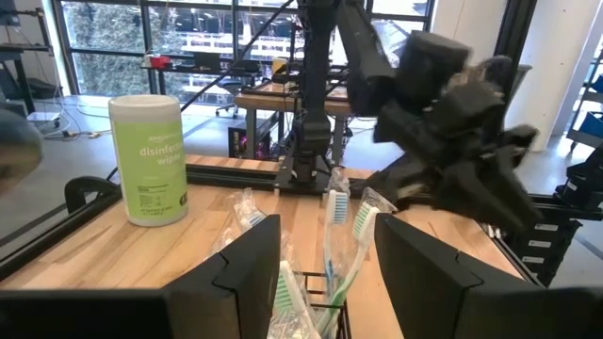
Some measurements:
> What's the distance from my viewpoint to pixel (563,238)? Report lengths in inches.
25.9
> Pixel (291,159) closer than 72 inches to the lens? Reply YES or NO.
YES
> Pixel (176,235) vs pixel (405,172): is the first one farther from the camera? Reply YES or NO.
YES
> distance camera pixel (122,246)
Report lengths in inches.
18.8
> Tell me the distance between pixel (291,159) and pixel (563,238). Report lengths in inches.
24.8
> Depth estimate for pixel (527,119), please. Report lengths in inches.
150.0
